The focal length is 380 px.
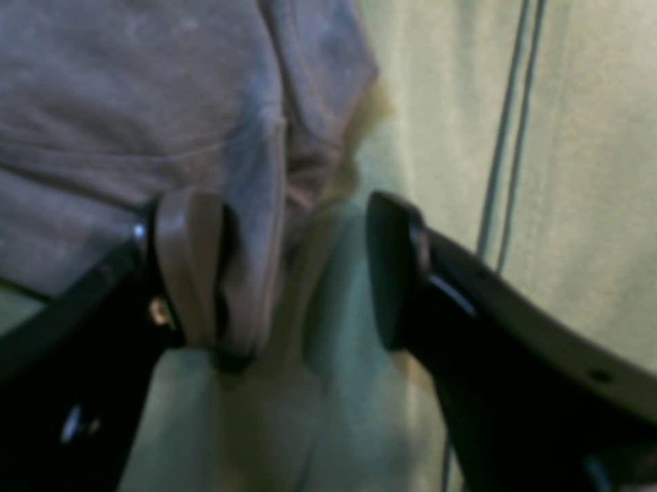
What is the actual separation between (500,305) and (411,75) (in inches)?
3.56

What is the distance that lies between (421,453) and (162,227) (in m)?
0.10

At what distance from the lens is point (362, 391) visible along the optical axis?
11.8 centimetres

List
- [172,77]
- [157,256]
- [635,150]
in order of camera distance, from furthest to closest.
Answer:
1. [635,150]
2. [172,77]
3. [157,256]

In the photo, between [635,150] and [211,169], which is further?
[635,150]

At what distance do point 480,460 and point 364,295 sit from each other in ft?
0.19

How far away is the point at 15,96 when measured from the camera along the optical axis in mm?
98

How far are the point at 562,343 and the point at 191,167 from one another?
0.10 m

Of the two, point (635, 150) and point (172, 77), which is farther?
point (635, 150)

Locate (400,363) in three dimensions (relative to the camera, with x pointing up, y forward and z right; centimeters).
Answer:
(-3.7, 12.1, 2.2)

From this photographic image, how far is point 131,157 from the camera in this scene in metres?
0.10

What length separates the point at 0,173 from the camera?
0.322 ft

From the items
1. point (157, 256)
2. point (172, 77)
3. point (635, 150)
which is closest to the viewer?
point (157, 256)

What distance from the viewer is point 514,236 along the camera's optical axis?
130mm

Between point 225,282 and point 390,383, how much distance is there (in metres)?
0.06

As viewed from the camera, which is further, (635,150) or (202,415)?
(635,150)

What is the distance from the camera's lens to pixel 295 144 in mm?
108

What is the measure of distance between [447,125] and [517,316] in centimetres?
8.2

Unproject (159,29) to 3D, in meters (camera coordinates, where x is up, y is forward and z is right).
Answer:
(0.065, 0.108, -0.051)

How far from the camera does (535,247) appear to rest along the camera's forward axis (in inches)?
5.15

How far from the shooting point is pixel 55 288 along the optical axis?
0.10 metres

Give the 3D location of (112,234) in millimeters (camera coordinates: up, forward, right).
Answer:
(3, 102, -62)

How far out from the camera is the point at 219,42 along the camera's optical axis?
4.32 inches
